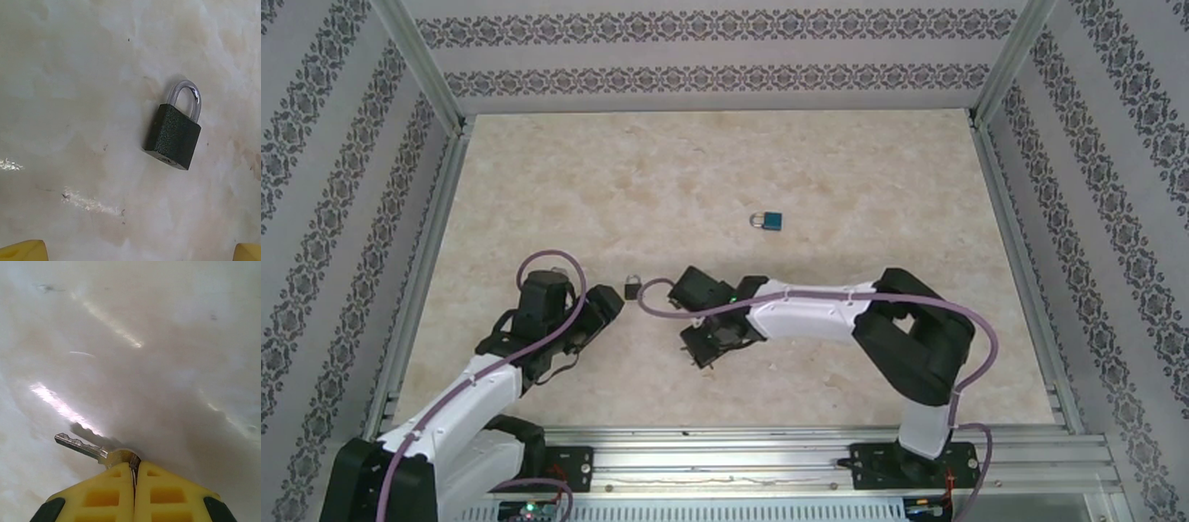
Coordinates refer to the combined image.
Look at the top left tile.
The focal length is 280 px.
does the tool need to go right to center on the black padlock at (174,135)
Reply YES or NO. YES
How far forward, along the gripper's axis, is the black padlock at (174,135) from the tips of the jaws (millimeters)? roughly 75 millimeters
